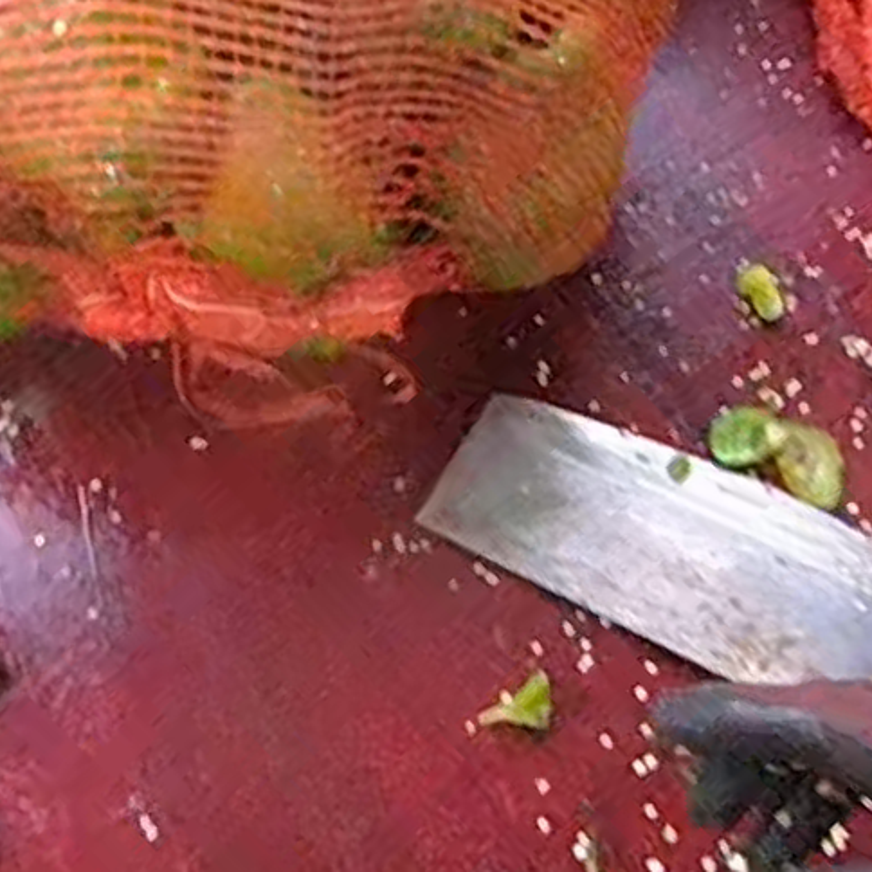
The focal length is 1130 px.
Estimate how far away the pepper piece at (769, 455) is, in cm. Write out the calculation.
Endpoints: (710, 421), (844, 481)
Actual size ≈ 6.7 cm
Size in pixels = √((844 − 710)² + (481 − 421)²) = 147 px
Depth = focal length × actual size / size in pixels = 1130 × 6.7 / 147 = 51.5 cm
